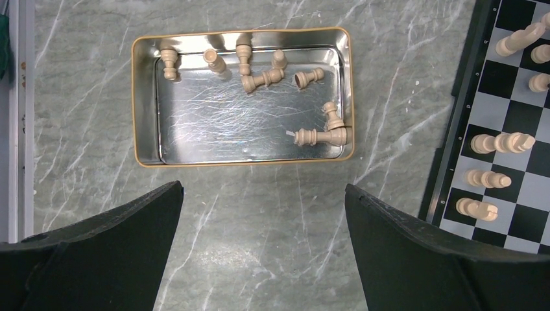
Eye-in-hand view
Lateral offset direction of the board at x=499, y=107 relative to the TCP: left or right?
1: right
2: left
1: right
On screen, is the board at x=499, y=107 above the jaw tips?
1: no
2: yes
2: yes
